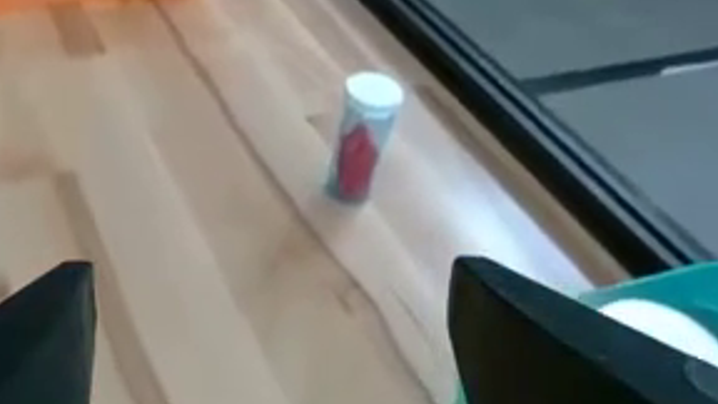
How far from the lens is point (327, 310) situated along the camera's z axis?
1.133 feet

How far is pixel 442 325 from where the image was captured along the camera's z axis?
0.354 m

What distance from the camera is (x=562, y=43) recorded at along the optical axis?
234.6 cm

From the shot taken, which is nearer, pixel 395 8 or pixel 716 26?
pixel 395 8

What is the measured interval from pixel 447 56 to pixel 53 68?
0.231 m

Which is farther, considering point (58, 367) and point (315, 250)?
point (315, 250)

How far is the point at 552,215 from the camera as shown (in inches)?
16.76

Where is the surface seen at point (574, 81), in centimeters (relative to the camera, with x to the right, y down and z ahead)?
(54.2, -31.7, 221.0)

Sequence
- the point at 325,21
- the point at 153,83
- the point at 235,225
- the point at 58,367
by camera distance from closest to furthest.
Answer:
1. the point at 58,367
2. the point at 235,225
3. the point at 153,83
4. the point at 325,21

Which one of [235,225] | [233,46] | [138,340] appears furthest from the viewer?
[233,46]

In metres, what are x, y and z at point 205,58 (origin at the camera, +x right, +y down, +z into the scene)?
(-0.091, -0.084, 0.466)

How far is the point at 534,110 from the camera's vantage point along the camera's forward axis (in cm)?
47.3

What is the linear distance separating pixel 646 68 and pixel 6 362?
2.429 meters

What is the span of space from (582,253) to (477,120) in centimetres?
10.3

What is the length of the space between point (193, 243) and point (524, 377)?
279mm

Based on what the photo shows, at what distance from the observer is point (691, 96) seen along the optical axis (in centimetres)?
226.4

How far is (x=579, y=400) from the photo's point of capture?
82mm

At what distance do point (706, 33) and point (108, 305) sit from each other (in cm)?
254.2

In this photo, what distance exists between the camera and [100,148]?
15.30 inches

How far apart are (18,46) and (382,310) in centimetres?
25.8

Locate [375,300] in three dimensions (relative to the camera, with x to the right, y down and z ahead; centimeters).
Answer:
(0.5, 4.1, 35.5)

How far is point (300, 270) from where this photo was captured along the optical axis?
359 mm

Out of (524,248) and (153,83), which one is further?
(153,83)
